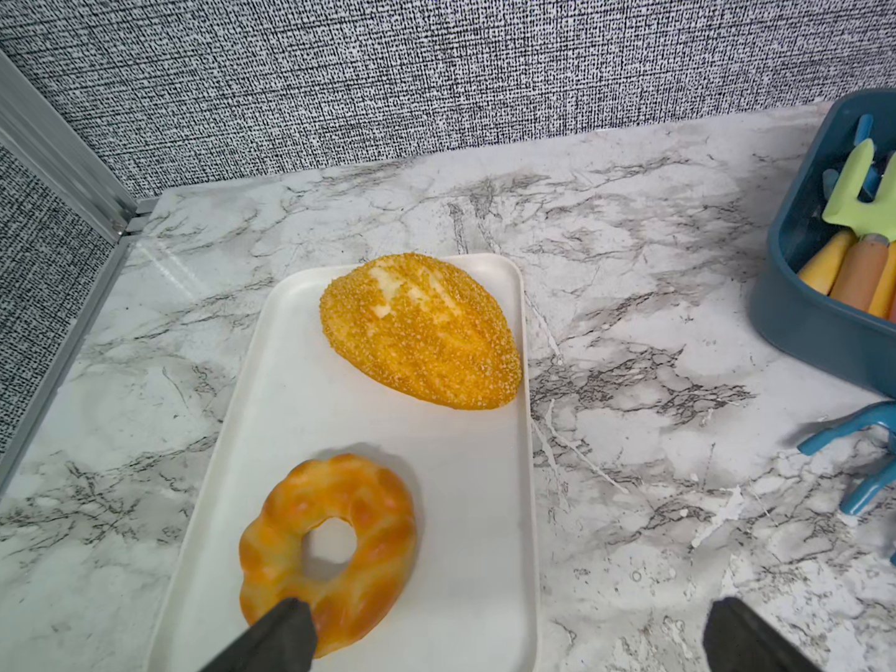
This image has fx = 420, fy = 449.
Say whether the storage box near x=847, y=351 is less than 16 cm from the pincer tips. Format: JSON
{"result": false}
